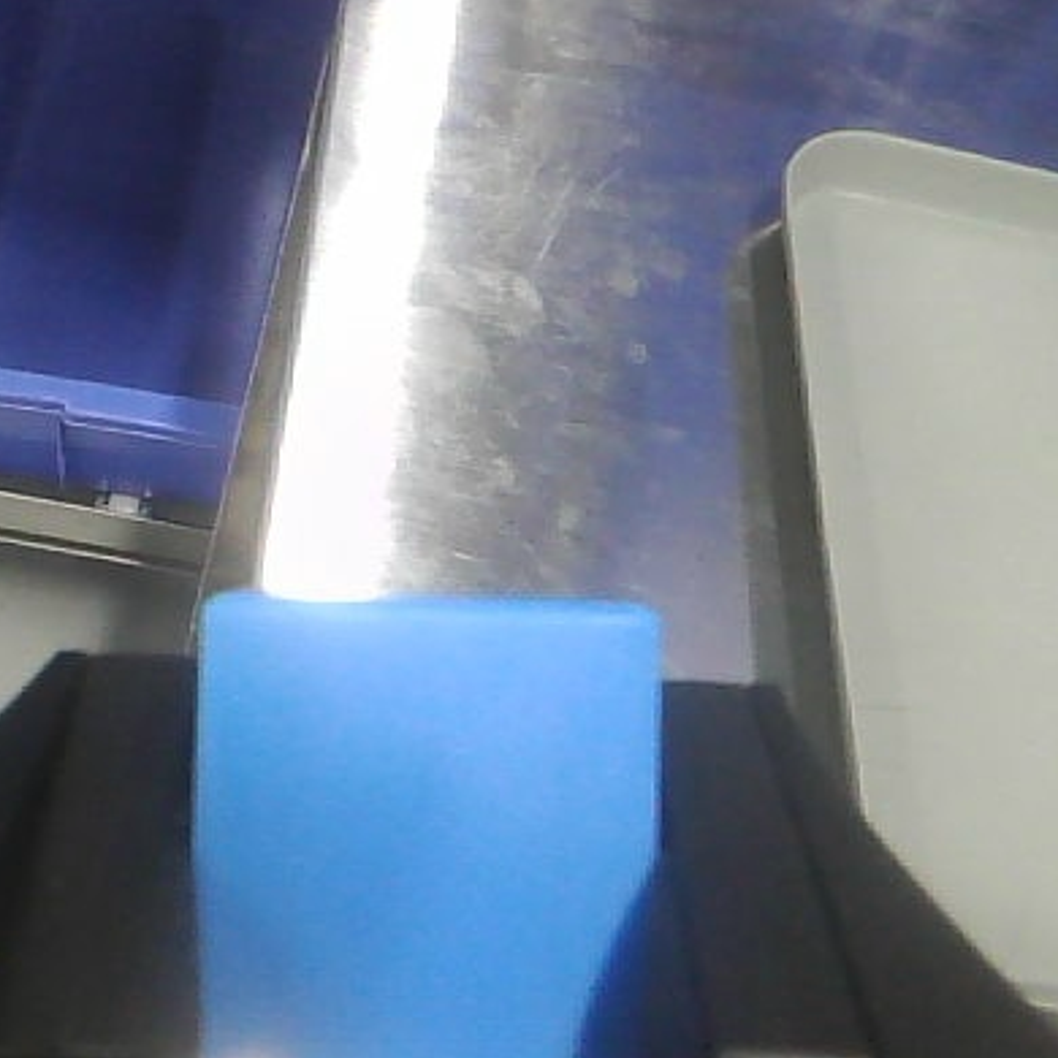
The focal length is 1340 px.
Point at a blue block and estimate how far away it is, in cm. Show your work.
Location: (427, 771)
Edges: (195, 836), (653, 844)
Size in the image = sqrt((653 - 195)^2 + (844 - 836)^2) = 458 px
Real size: about 3.3 cm
Depth = focal length * real size / size in the image = 1340 * 3.3 / 458 = 9.7 cm
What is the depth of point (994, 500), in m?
0.346
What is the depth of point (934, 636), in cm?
32.0
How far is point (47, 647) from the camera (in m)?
1.132
